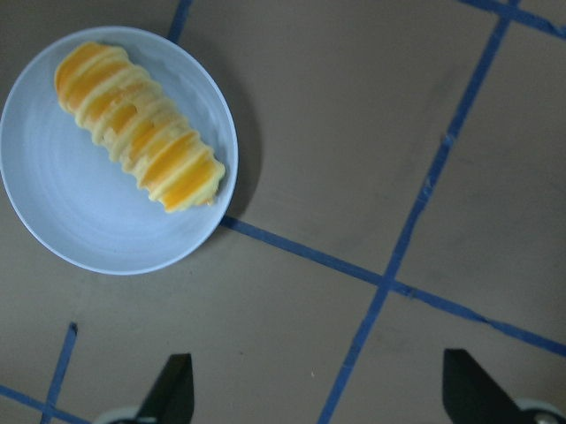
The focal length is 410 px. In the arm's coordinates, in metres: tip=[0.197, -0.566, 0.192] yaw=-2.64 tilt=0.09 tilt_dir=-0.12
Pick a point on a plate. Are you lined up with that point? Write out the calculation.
Plate: pixel (73, 198)
Spot straight below the gripper: (315, 264)
Offset right in the picture ≈ -0.209 m
Offset up in the picture ≈ 0.062 m
Picture right, in the arm's axes = (cos(yaw), sin(yaw)) = (cos(-2.64), sin(-2.64)) = (-0.877, -0.481)
Picture up, in the arm's axes = (-sin(yaw), cos(yaw)) = (0.481, -0.877)
Move = offset right * picture right + offset up * picture up = -0.209 * (-0.877, -0.481) + 0.062 * (0.481, -0.877) = (0.213, 0.046) m
New position = tip + move = (0.197, -0.566) + (0.213, 0.046) = (0.410, -0.520) m
Distance to move = sqrt(0.213^2 + 0.046^2) = 0.218 m
Lined up (within 0.02 m)? 0.218 >= 0.02, so no
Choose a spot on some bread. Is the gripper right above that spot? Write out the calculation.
Bread: pixel (110, 94)
Spot straight below the gripper: (315, 264)
Offset right in the picture ≈ -0.149 m
Offset up in the picture ≈ 0.139 m
Picture right, in the arm's axes = (cos(yaw), sin(yaw)) = (cos(-2.64), sin(-2.64)) = (-0.877, -0.481)
Picture up, in the arm's axes = (-sin(yaw), cos(yaw)) = (0.481, -0.877)
Move = offset right * picture right + offset up * picture up = -0.149 * (-0.877, -0.481) + 0.139 * (0.481, -0.877) = (0.198, -0.050) m
New position = tip + move = (0.197, -0.566) + (0.198, -0.050) = (0.395, -0.616) m
Distance to move = sqrt(0.198^2 + (-0.050)^2) = 0.204 m
Lined up (within 0.02 m)? 0.204 >= 0.02, so no
